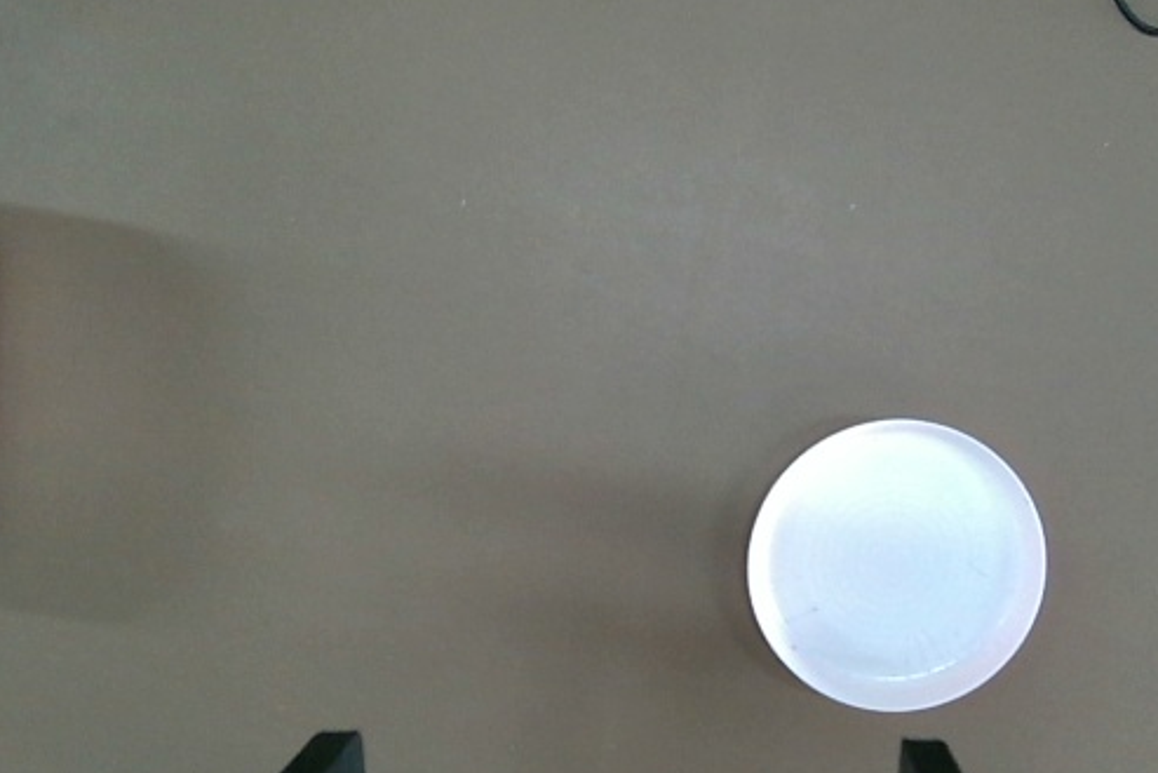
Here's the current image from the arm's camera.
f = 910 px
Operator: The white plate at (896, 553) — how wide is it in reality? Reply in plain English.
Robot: About 7.3 in, judging by the image.
